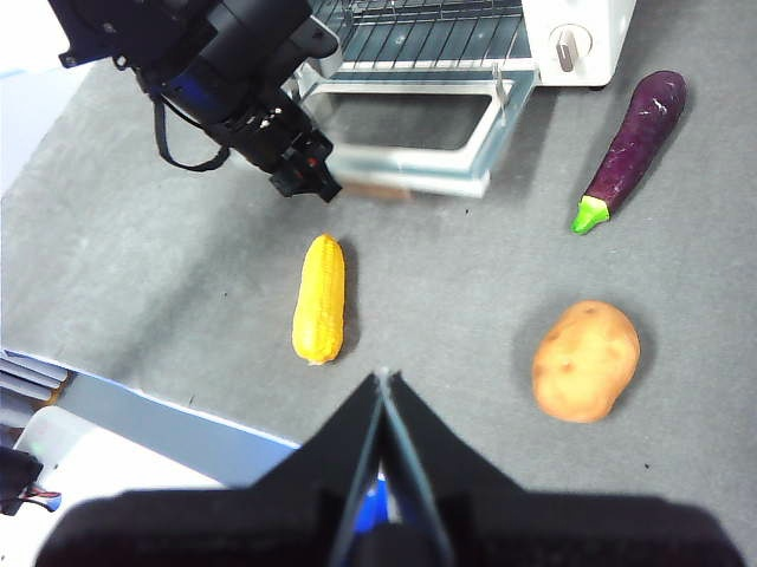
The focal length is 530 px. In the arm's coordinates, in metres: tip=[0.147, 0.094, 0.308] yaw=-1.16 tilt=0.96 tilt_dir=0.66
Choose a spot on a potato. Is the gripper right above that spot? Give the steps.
Potato: pixel (586, 359)
Where the gripper would land: (525, 532)
Offset right in the picture: about 0.060 m
Offset up in the picture: about 0.098 m
Picture right, in the arm's axes = (cos(yaw), sin(yaw)) = (cos(-1.16), sin(-1.16)) = (0.399, -0.917)
Picture up, in the arm's axes = (-sin(yaw), cos(yaw)) = (0.917, 0.399)
Move = offset right * picture right + offset up * picture up = 0.060 * (0.399, -0.917) + 0.098 * (0.917, 0.399) = (0.114, -0.016) m
Target = tip + move = (0.147, 0.094) + (0.114, -0.016) = (0.261, 0.078) m
Length of the move = sqrt(0.114^2 + (-0.016)^2) = 0.115 m
Lined up (within 0.02 m)? 0.115 >= 0.02, so no
